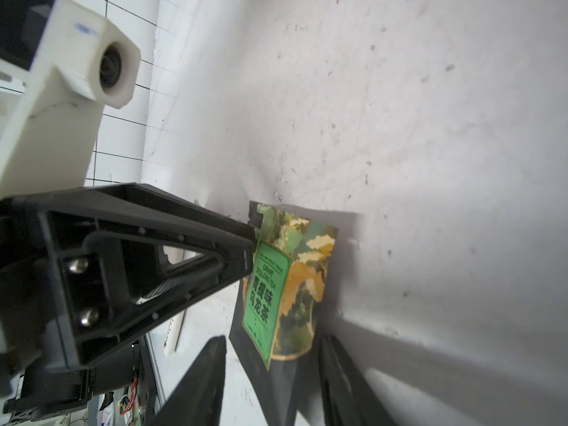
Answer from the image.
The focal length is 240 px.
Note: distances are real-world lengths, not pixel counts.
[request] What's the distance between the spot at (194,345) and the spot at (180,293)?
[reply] About 14.9 centimeters.
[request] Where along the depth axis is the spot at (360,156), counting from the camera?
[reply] About 9.0 centimeters.
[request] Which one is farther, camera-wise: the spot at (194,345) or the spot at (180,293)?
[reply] The spot at (194,345).
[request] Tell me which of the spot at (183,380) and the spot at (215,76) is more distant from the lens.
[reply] The spot at (215,76).
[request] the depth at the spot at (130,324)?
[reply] About 8.9 centimeters.
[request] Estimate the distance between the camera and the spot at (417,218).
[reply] About 7.4 centimeters.
